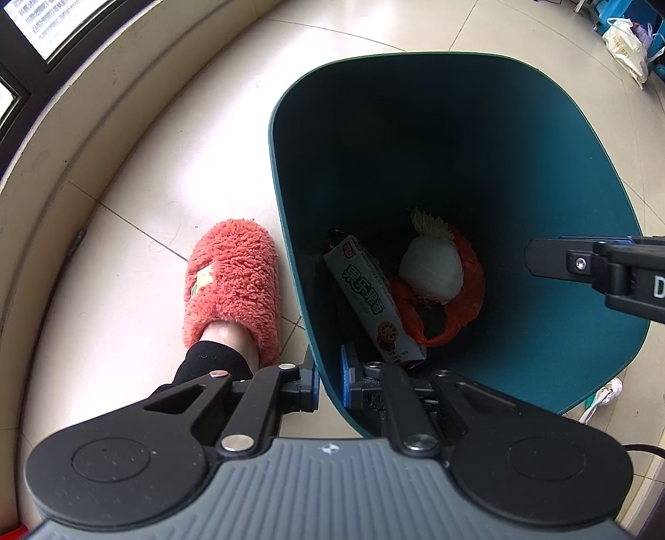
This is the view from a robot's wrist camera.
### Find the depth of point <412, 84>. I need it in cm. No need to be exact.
18 cm.

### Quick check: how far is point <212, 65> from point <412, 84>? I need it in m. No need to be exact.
0.62 m.

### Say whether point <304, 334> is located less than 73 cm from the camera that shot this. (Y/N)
Y.

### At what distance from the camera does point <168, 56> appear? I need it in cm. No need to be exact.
46 cm.

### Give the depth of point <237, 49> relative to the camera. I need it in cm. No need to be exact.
57 cm.

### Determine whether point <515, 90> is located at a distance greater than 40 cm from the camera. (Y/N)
N.

